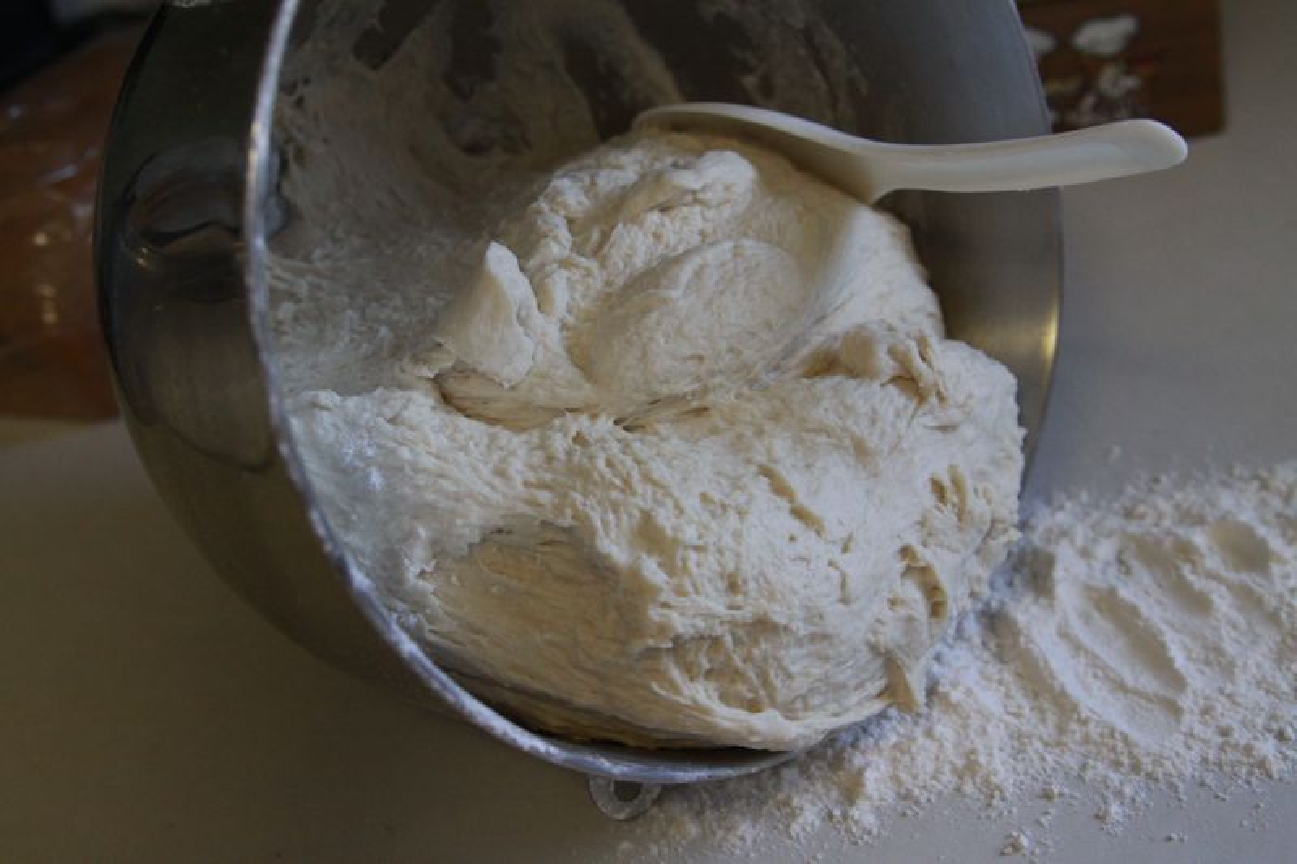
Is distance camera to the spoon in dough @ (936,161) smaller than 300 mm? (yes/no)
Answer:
no
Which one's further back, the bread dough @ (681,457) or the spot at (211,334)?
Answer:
the bread dough @ (681,457)
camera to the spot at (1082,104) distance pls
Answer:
742 mm
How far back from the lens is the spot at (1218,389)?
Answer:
648 mm
